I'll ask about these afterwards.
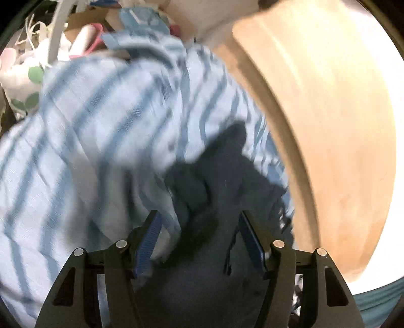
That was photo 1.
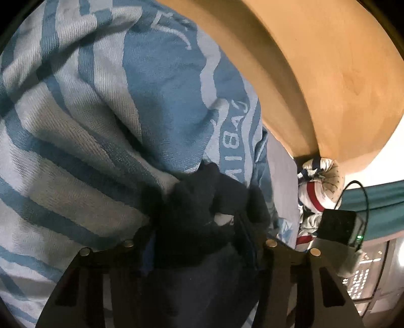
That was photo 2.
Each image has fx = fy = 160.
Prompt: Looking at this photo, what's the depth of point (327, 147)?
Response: 0.366 meters.

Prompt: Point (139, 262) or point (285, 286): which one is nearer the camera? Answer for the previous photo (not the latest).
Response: Point (285, 286).

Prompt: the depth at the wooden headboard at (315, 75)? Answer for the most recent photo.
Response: 0.149 meters.

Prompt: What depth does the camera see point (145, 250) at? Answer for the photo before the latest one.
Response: 0.075 meters.

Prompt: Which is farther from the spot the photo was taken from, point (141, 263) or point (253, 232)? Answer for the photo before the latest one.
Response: Point (253, 232).

